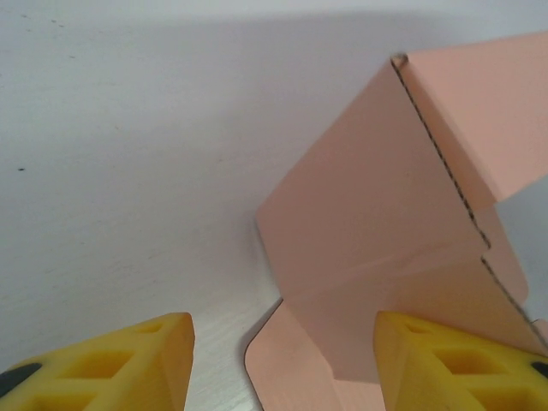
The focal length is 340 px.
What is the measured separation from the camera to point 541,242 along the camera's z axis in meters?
0.271

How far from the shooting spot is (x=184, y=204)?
0.150 metres

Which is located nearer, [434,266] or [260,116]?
[434,266]

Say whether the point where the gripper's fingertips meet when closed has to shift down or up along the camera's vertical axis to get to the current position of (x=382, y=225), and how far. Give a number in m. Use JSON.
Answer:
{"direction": "up", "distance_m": 0.029}

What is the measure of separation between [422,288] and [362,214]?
0.079ft

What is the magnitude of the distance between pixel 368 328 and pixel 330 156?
58 millimetres

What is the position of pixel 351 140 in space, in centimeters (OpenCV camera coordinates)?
(2.1, -1.7, 9.0)

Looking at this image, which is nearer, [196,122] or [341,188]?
[341,188]

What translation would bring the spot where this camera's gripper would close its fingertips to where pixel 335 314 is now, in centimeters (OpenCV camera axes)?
(2.2, 0.6, 3.1)

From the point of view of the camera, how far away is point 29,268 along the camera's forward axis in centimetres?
11.9

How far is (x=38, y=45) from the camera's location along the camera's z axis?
135 mm

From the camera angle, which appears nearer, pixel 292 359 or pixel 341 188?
pixel 341 188

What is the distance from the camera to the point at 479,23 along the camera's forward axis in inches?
12.39

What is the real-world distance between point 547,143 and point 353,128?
0.144 feet

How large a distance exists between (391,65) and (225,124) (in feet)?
0.353

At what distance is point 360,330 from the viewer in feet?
0.376

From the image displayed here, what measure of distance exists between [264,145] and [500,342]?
13.2 centimetres

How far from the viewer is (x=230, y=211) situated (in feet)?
0.521

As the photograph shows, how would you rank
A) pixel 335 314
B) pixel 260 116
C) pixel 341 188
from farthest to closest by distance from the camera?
pixel 260 116 → pixel 335 314 → pixel 341 188

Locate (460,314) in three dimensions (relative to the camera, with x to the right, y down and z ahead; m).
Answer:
(0.043, 0.025, 0.076)

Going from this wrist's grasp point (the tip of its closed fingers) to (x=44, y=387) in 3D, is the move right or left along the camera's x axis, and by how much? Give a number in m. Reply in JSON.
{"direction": "left", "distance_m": 0.042}

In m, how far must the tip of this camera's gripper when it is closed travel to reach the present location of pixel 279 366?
0.070

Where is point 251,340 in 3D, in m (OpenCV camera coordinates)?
(-0.009, 0.060, 0.150)

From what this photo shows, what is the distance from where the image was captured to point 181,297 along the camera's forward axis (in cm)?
14.0

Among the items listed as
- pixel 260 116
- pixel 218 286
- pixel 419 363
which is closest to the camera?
pixel 419 363

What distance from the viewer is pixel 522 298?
0.799 feet

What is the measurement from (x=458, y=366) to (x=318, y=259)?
0.187ft
